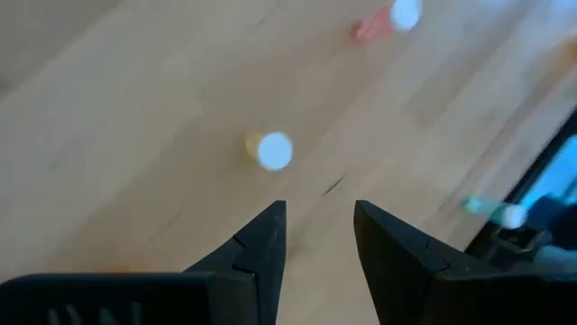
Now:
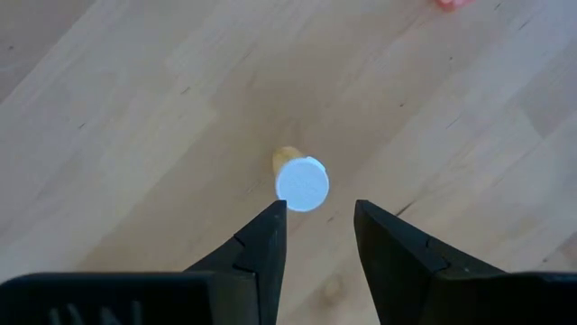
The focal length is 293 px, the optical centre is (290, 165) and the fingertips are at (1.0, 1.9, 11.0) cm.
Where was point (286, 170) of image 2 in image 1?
[264, 141]
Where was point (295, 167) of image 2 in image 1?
[270, 139]
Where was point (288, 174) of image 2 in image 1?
[265, 144]
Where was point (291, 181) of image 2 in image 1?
[268, 148]
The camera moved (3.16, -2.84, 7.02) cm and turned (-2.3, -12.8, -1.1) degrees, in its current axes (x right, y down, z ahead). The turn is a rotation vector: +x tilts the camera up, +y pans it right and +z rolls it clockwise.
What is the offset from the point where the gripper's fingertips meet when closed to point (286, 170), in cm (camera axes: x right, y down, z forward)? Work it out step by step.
Match in image 1: (264, 141)
Lens distortion: small
With the camera's turn undone = (264, 141) rotated by (2.3, 12.8, 1.1) degrees = (330, 129)
Disparity in x = 330 - 286 = 44 px
Pixels from centre = 330 - 290 = 40 px
Depth = (focal length · move right - pixels from centre · move ahead) / disparity = (293 · 3.16 - 40 · 7.02) / 44 = (925.88 - 280.8) / 44 = 645.08 / 44 = 14.7 cm
Right of the camera = (x - centre x) · depth / focal length = (286 - 290) · 14.7 / 293 = -0.2 cm
Down from the camera = (y - centre y) · depth / focal length = (170 - 165) · 14.7 / 293 = 0.3 cm
From the fingertips = (right, down, depth) - fingertips = (-0.2, 0.3, 14.7) - (1.0, 1.9, 11.0) = (-1.2, -1.6, 3.7) cm
Between the fingers? no
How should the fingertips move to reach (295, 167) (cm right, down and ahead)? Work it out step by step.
Match in image 1: (270, 139)
Lens distortion: small
With the camera's turn undone = (270, 139) rotated by (2.3, 12.8, 1.1) degrees = (337, 127)
Disparity in x = 337 - 295 = 42 px
Pixels from centre = 337 - 290 = 47 px
Depth = (focal length · move right - pixels from centre · move ahead) / disparity = (293 · 3.16 - 47 · 7.02) / 42 = (925.88 - 329.94) / 42 = 595.94 / 42 = 14.2 cm
Right of the camera = (x - centre x) · depth / focal length = (295 - 290) · 14.2 / 293 = 0.2 cm
Down from the camera = (y - centre y) · depth / focal length = (167 - 165) · 14.2 / 293 = 0.1 cm
From the fingertips = (right, down, depth) - fingertips = (0.2, 0.1, 14.2) - (1.0, 1.9, 11.0) = (-0.8, -1.8, 3.2) cm
Between the fingers? no
